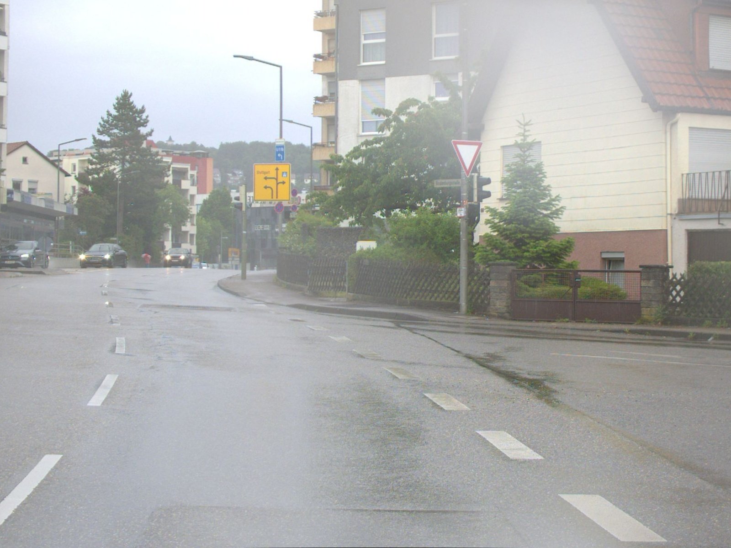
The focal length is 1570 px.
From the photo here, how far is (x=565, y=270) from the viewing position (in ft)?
99.6

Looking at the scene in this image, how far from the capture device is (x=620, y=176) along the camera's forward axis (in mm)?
34341

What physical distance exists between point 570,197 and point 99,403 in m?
23.6

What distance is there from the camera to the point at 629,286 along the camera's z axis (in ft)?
105

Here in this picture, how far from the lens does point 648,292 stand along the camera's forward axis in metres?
33.4

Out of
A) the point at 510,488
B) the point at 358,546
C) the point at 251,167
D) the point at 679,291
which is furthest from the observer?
the point at 251,167

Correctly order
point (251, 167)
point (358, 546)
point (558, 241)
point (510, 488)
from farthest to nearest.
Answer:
1. point (251, 167)
2. point (558, 241)
3. point (510, 488)
4. point (358, 546)

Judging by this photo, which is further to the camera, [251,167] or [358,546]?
[251,167]

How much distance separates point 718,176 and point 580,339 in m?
9.70

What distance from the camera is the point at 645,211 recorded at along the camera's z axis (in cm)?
3358

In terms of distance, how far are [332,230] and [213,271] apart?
10.7 meters

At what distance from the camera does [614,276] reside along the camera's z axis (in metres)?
34.6

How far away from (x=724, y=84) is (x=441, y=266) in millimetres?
7502

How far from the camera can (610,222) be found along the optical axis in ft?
114

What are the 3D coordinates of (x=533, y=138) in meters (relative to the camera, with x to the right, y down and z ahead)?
(4.01, -3.22, 37.42)

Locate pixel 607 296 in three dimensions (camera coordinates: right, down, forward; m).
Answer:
(4.91, 0.45, 31.69)

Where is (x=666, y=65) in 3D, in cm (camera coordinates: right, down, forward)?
(635, -438, 3298)

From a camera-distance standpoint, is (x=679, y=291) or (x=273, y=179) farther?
(x=273, y=179)

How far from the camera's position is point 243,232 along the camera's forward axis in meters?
62.4

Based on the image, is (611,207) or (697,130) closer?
(697,130)

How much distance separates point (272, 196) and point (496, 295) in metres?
31.6

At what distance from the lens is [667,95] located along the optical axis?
106 feet

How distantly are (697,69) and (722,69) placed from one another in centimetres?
84
